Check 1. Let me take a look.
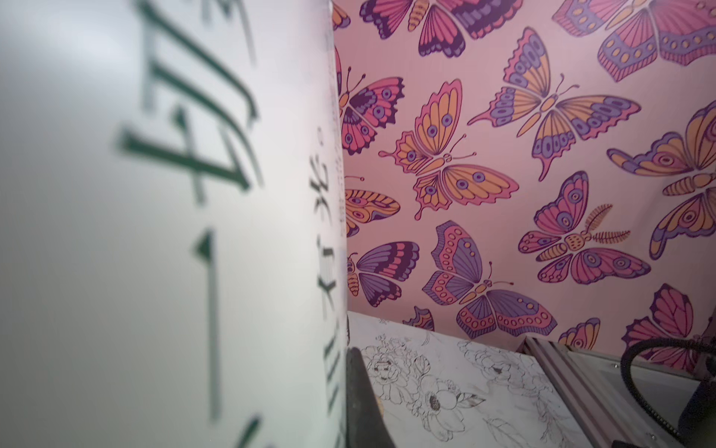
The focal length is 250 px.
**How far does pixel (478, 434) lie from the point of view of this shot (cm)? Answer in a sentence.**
I'd estimate 32.4 cm.

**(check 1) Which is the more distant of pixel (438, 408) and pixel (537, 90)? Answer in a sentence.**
Pixel (537, 90) is farther.

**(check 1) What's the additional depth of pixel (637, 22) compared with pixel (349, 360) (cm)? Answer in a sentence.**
My estimate is 31.3 cm.

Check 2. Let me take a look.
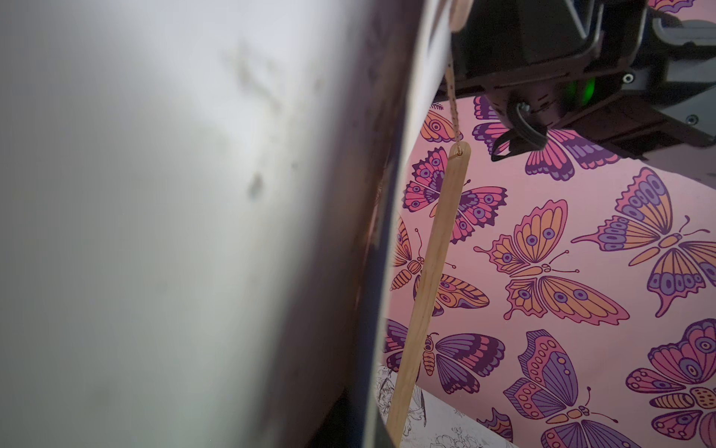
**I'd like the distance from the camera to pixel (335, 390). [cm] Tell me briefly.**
About 7.2 cm from the camera.

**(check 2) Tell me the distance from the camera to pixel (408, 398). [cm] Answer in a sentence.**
That's 37.8 cm.

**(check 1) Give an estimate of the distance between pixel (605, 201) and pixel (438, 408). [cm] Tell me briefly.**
~44.6 cm

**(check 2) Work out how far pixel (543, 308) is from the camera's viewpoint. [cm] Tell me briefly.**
Approximately 52.2 cm.

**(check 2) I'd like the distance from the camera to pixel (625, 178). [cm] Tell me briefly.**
47.2 cm.

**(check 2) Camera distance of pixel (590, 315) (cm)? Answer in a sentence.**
That's 48.7 cm.

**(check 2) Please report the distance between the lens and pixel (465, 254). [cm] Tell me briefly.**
Around 60.1 cm.

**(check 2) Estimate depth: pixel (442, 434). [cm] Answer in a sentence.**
It's about 47.3 cm away.

